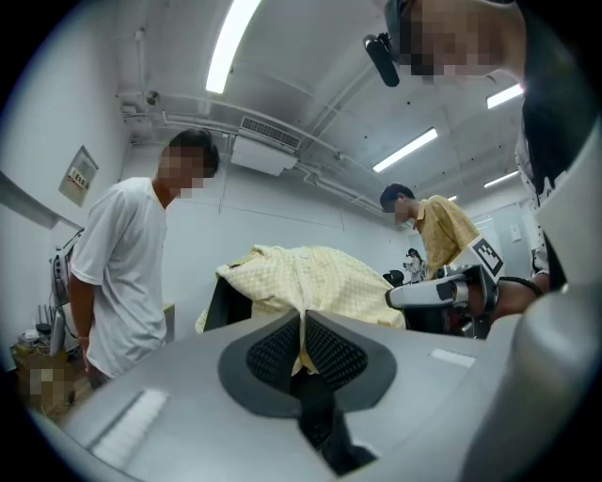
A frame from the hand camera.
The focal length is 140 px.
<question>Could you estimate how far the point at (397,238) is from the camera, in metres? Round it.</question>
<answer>about 5.01 metres</answer>
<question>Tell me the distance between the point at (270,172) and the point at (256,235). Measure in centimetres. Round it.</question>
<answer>about 117 centimetres</answer>
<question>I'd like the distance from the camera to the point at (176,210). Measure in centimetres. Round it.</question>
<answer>about 165 centimetres</answer>
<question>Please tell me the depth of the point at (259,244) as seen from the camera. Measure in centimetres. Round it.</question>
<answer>about 222 centimetres</answer>
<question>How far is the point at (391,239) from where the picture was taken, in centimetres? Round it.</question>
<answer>about 469 centimetres</answer>
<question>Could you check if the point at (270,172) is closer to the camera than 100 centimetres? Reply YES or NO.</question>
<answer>NO</answer>
